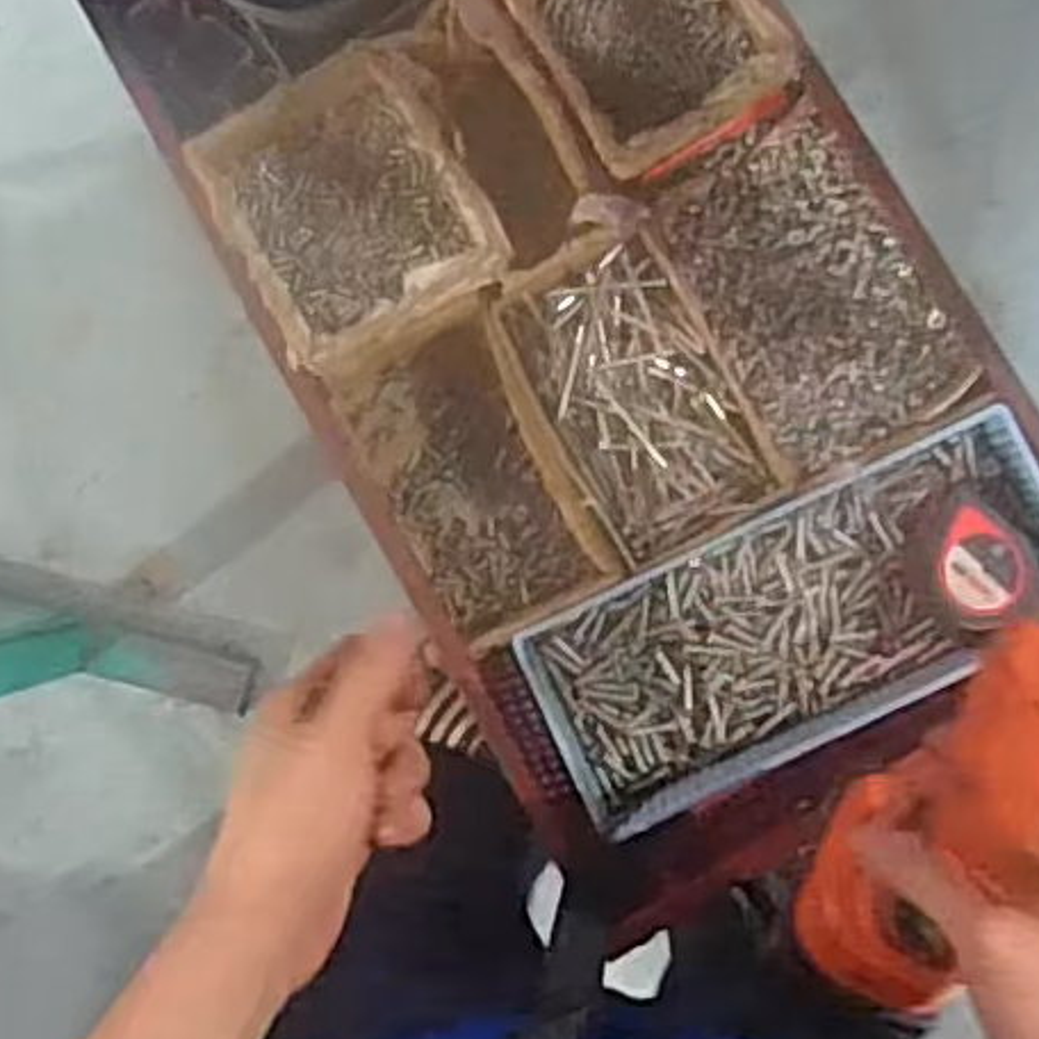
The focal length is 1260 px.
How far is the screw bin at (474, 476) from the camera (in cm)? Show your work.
Edge pixels: (401, 354), (540, 610)
Physical span ≈ 16.8 cm
Apparent span = √((540 − 401)² + (610 − 354)²) = 291 px
Depth = focal length × physical span ÷ apparent span = 1260 × 16.8 ÷ 291 = 72.7 cm
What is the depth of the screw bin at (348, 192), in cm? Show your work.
Edge pixels: (282, 84), (412, 344)
Physical span ≈ 16.8 cm
Apparent span = √((412 − 282)² + (344 − 84)²) = 291 px
Depth = focal length × physical span ÷ apparent span = 1260 × 16.8 ÷ 291 = 72.7 cm
